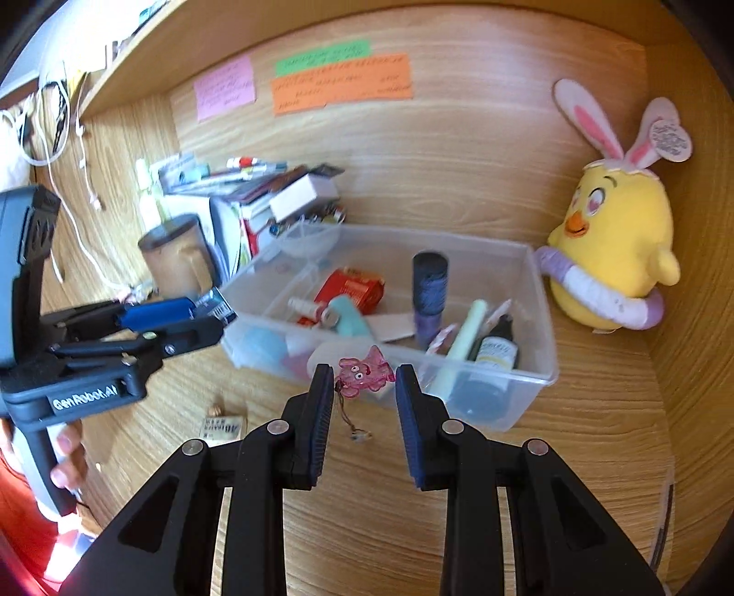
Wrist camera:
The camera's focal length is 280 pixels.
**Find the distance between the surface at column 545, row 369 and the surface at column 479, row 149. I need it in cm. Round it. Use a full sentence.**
Measured in 3D, the distance from the surface at column 545, row 369 to the surface at column 479, row 149 is 28 centimeters.

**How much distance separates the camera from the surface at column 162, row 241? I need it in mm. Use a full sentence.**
The surface at column 162, row 241 has a depth from the camera of 266 millimeters.

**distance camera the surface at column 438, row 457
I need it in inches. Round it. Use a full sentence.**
The surface at column 438, row 457 has a depth from the camera of 3 inches.

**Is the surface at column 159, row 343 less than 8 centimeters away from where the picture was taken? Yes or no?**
no

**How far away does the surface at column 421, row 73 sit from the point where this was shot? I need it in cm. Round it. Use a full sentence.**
Measured from the camera, the surface at column 421, row 73 is 25 centimeters away.

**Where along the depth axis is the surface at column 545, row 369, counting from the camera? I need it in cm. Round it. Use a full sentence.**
The surface at column 545, row 369 has a depth from the camera of 14 centimeters.

